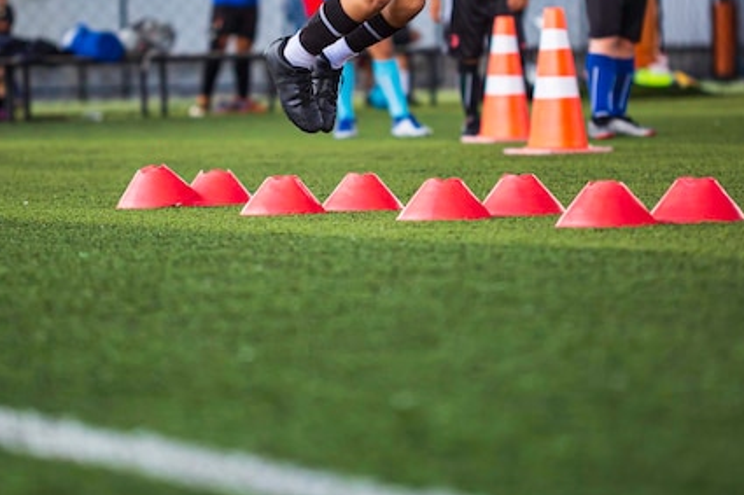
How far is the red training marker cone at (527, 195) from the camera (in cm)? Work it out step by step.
Opposite edges: (483, 203), (560, 203)
Physical size ≈ 23.7 cm
Apparent size = 560 - 483 = 77 px
Focal length ≈ 2870 px
Depth = focal length * physical size / apparent size = 2870 * 23.7 / 77 = 883.4 cm
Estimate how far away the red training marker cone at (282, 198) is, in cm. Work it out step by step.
Opposite edges: (240, 213), (324, 210)
Physical size ≈ 26.7 cm
Apparent size = sqrt((324 - 240)^2 + (213 - 210)^2) = 84 px
Depth = focal length * physical size / apparent size = 2870 * 26.7 / 84 = 912.2 cm
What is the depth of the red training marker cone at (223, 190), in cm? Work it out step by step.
Opposite edges: (190, 187), (242, 184)
Physical size ≈ 18.1 cm
Apparent size = sqrt((242 - 190)^2 + (187 - 184)^2) = 52 px
Depth = focal length * physical size / apparent size = 2870 * 18.1 / 52 = 999.0 cm
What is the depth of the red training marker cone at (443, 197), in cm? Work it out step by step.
Opposite edges: (398, 215), (489, 214)
Physical size ≈ 27.4 cm
Apparent size = sqrt((489 - 398)^2 + (215 - 214)^2) = 91 px
Depth = focal length * physical size / apparent size = 2870 * 27.4 / 91 = 864.2 cm
